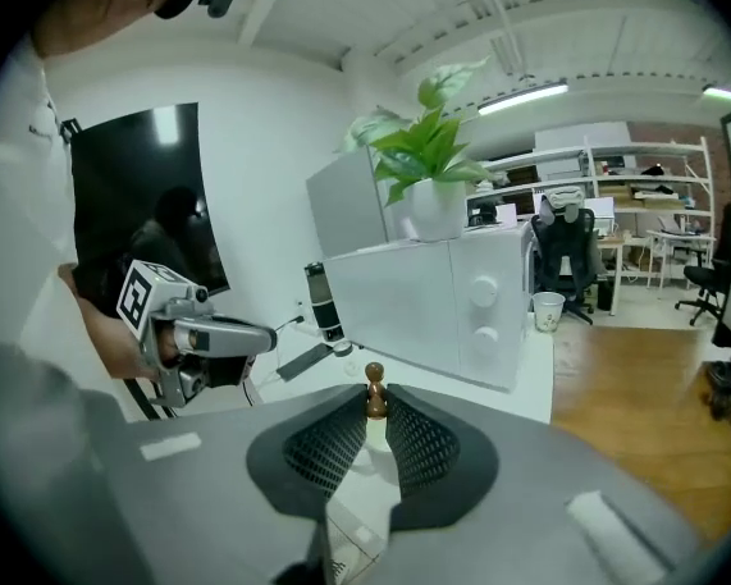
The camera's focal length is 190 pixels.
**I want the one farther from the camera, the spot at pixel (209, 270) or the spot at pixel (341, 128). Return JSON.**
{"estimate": "spot at pixel (341, 128)"}

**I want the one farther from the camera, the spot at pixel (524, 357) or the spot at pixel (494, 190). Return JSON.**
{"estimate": "spot at pixel (494, 190)"}

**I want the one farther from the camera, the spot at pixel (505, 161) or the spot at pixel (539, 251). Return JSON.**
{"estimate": "spot at pixel (505, 161)"}

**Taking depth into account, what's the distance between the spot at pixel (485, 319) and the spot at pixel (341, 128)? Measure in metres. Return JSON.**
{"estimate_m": 1.68}

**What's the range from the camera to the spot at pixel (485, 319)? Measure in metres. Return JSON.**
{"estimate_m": 0.25}

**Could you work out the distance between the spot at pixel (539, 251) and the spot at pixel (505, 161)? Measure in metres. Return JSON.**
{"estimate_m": 2.06}

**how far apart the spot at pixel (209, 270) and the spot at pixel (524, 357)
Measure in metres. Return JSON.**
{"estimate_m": 0.88}

